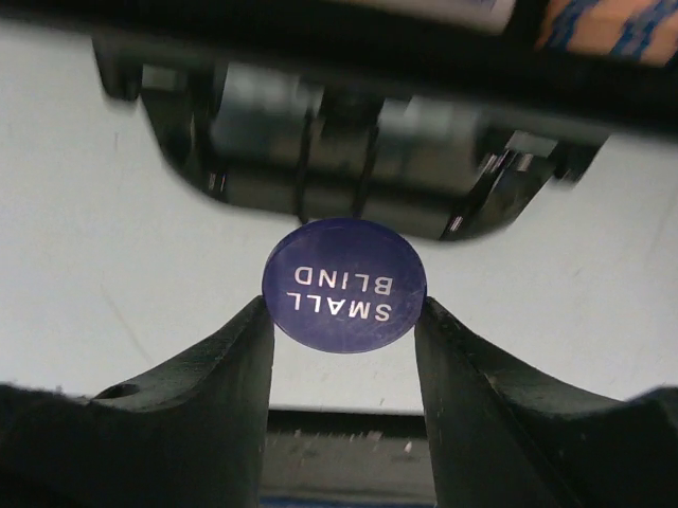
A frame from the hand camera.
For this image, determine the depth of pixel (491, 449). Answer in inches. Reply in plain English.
The camera is separated from pixel (491, 449) by 2.7 in.

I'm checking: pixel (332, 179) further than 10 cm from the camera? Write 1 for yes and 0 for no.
1

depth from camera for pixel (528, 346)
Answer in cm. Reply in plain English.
From the lens, pixel (528, 346) is about 22.5 cm away.

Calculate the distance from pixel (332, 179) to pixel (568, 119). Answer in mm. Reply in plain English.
The estimated distance from pixel (568, 119) to pixel (332, 179) is 81 mm.

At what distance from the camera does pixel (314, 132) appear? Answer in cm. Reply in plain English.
The distance from the camera to pixel (314, 132) is 16.3 cm.

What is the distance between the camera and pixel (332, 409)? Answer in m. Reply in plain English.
Along the camera's viewing axis, pixel (332, 409) is 0.251 m out.

